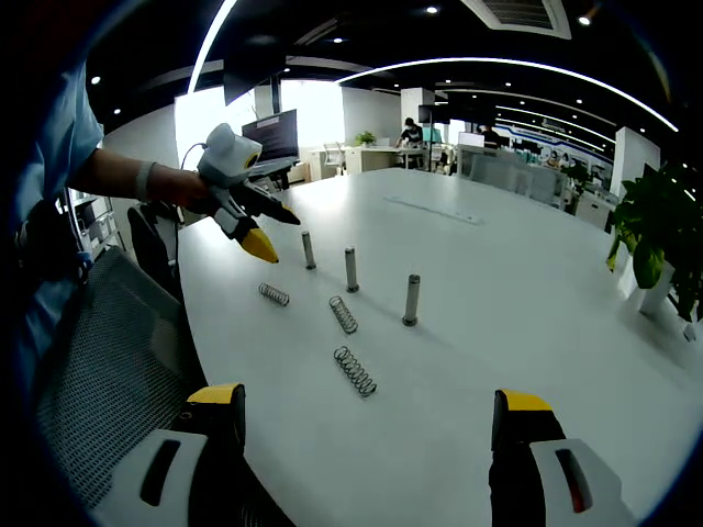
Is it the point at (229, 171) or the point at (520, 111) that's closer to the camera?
The point at (229, 171)

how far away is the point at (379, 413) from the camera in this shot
16.6 centimeters

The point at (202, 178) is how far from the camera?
22.9 centimeters

